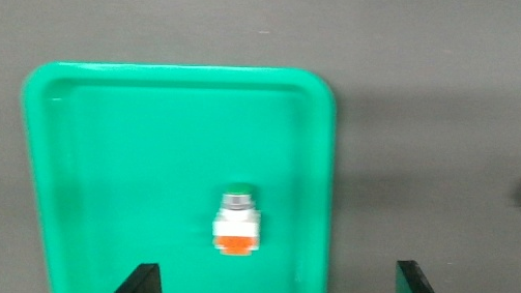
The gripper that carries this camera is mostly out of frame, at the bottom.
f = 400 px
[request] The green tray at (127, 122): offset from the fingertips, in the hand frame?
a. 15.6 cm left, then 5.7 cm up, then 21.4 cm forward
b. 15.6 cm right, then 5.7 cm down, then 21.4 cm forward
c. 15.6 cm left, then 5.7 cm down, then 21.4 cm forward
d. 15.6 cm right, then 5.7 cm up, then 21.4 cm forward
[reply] a
